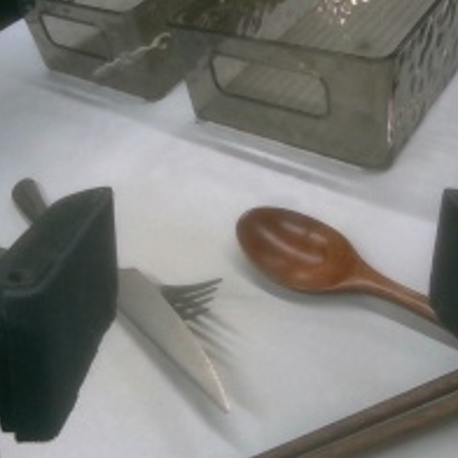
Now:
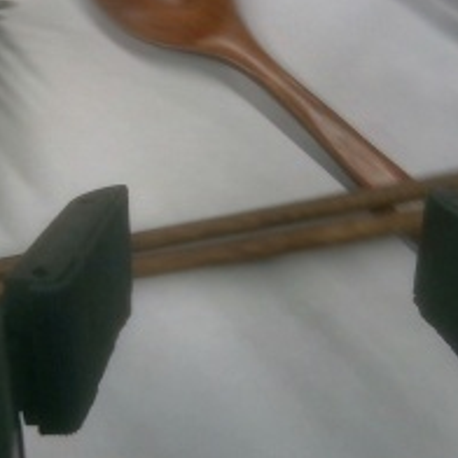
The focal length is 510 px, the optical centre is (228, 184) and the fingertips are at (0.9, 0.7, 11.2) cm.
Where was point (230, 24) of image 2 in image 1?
[358, 268]
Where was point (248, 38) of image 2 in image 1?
[373, 273]
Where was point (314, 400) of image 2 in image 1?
out of view
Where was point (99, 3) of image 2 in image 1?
[267, 275]
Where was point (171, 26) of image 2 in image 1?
[321, 277]
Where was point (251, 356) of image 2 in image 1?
out of view
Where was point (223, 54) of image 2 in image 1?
[359, 287]
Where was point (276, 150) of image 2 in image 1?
[418, 345]
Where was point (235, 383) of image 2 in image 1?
out of view
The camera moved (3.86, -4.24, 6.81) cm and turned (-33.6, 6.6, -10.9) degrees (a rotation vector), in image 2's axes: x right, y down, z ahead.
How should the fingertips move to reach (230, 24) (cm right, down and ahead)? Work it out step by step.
Match in image 1: (358, 268)
Lens distortion: small
With the camera's turn undone = (358, 268) rotated by (33.6, -6.6, 10.9) degrees = (313, -23)
Parallax in x = 313 - 230 = 83 px
Pixels from centre = 313 - 228 = 85 px
Depth = (focal length × move right - pixels from centre × move ahead) / parallax = (510 × 3.86 - 85 × 6.81) / 83 = (1968.6 - 578.85) / 83 = 1389.75 / 83 = 16.7 cm
Right of the camera = (x - centre x) × depth / focal length = (230 - 228) × 16.7 / 510 = 0.1 cm
Down from the camera = (y - centre y) × depth / focal length = (24 - 184) × 16.7 / 510 = -5.2 cm
From the fingertips = (right, down, depth) - fingertips = (0.1, -5.2, 16.7) - (0.9, 0.7, 11.2) = (-0.8, -5.9, 5.5) cm
Between the fingers? no
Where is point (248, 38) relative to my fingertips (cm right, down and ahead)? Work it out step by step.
Match in image 1: (373, 273)
Lens distortion: small
With the camera's turn undone = (373, 273) rotated by (33.6, -6.6, 10.9) degrees = (327, -14)
Parallax in x = 327 - 248 = 79 px
Pixels from centre = 327 - 228 = 99 px
Depth = (focal length × move right - pixels from centre × move ahead) / parallax = (510 × 3.86 - 99 × 6.81) / 79 = (1968.6 - 674.19) / 79 = 1294.41 / 79 = 16.4 cm
Right of the camera = (x - centre x) × depth / focal length = (248 - 228) × 16.4 / 510 = 0.6 cm
Down from the camera = (y - centre y) × depth / focal length = (38 - 184) × 16.4 / 510 = -4.7 cm
From the fingertips = (right, down, depth) - fingertips = (0.6, -4.7, 16.4) - (0.9, 0.7, 11.2) = (-0.3, -5.4, 5.2) cm
Between the fingers? no
